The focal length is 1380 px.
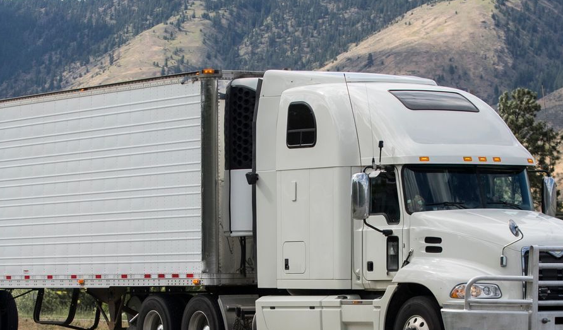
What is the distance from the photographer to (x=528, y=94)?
6701 cm

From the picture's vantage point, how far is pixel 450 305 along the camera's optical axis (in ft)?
53.1

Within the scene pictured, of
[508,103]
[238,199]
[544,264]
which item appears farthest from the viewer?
[508,103]

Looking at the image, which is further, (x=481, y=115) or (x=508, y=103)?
(x=508, y=103)

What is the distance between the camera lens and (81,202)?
839 inches

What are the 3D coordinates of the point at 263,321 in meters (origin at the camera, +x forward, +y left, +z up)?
(18.67, 0.24, -2.12)

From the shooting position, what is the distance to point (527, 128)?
218 ft

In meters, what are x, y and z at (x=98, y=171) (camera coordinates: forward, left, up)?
(21.00, 2.78, -0.11)

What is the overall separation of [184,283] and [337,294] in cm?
248

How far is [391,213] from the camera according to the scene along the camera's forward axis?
17.4 metres

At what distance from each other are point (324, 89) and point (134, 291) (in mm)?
4838

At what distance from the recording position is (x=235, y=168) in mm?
19507

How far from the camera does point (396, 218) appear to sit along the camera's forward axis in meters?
17.3

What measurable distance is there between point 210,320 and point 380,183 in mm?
3530

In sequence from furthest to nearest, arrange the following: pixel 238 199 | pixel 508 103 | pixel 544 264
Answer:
pixel 508 103
pixel 238 199
pixel 544 264

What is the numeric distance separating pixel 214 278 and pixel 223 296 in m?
0.36

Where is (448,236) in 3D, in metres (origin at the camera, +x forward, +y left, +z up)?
(16.67, -2.02, -0.86)

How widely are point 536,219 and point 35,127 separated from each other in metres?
8.98

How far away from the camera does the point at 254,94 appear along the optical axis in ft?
64.6

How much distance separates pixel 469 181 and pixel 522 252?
5.20 ft

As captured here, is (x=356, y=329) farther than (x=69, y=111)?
No

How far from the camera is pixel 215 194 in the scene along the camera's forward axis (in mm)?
19516
